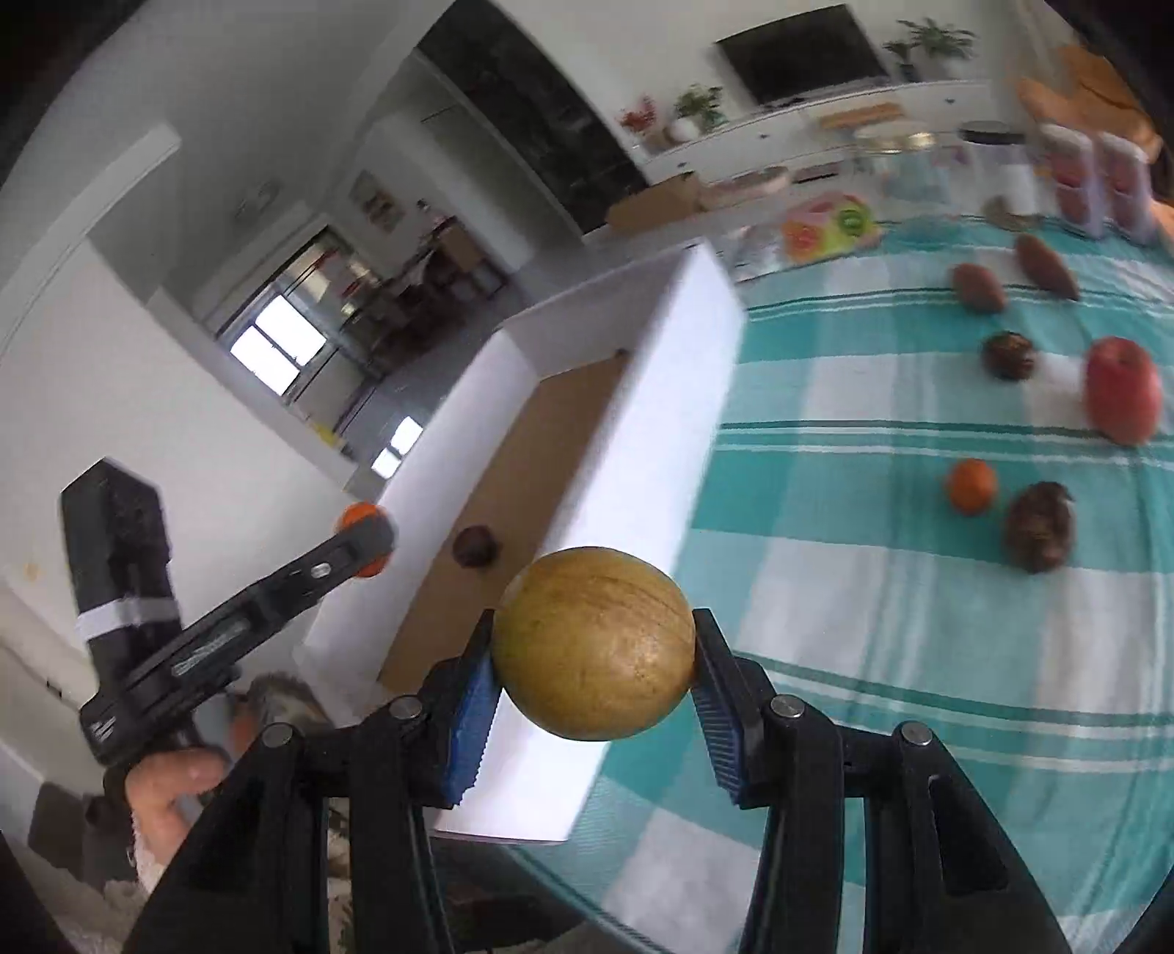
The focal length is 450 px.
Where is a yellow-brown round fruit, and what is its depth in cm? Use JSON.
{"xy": [593, 630], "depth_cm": 8.9}
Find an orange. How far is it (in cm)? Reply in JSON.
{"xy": [972, 485], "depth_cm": 17.6}
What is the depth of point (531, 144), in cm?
246.3
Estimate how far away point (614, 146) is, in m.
2.30
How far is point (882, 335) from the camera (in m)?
0.30
